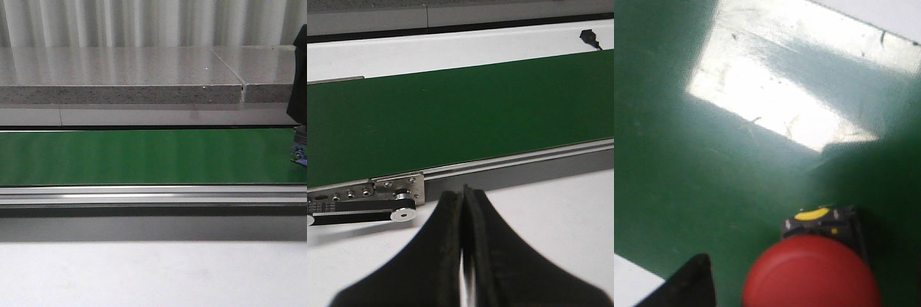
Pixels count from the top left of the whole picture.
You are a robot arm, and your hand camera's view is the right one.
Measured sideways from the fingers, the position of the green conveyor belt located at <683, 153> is 7 centimeters left.
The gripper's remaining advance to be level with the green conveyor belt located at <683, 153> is 8 centimeters.
